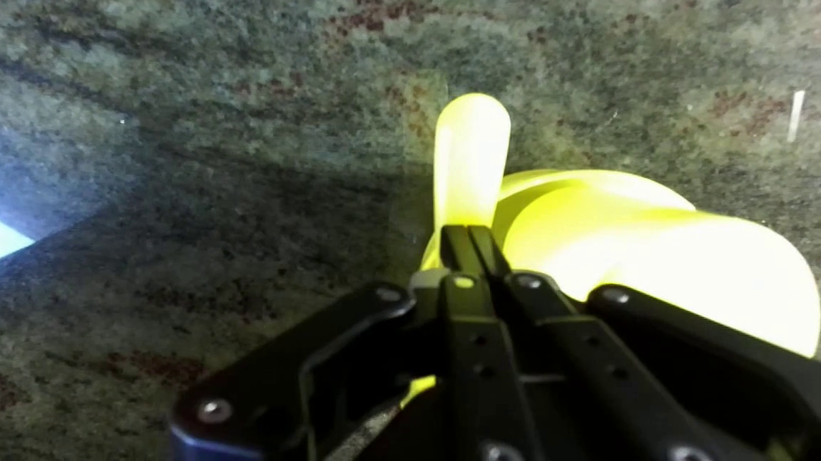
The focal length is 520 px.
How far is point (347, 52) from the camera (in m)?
0.204
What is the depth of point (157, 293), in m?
0.233
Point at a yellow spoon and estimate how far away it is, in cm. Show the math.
Position in the image: (473, 152)
Endpoints: (465, 224), (475, 93)
Apparent size = sqrt((475 - 465)^2 + (224 - 93)^2) = 131 px
Actual size: about 4.1 cm
Distance = focal length * actual size / apparent size = 520 * 4.1 / 131 = 16.3 cm
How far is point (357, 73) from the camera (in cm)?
20.6
